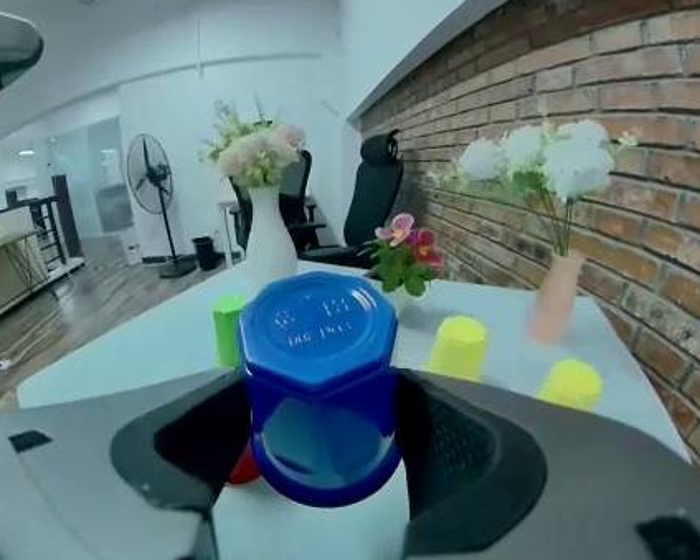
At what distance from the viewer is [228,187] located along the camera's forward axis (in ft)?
7.581

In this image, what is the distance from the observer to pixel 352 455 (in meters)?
0.072

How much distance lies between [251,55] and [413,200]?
226.0cm

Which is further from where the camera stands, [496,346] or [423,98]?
[423,98]

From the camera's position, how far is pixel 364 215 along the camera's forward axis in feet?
4.288

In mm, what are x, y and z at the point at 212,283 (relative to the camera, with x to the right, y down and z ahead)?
(-300, 12, 499)

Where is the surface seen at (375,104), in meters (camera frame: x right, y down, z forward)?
(0.221, -1.330, 1.641)

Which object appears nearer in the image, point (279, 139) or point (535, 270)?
point (279, 139)

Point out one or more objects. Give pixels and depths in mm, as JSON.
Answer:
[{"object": "upside-down blue cup", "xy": [322, 395], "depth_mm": 62}, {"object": "green cup", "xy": [228, 327], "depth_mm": 274}]

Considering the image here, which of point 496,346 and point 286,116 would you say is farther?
point 286,116

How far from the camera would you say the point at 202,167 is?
2174 mm

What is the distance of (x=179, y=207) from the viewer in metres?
2.298

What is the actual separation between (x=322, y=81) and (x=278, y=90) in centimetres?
45.8

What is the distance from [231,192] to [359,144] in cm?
141.2

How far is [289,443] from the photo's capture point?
0.070 metres

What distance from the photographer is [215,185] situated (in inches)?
89.66

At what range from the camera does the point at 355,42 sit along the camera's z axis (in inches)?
53.52

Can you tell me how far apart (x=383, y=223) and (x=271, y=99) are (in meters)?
1.977
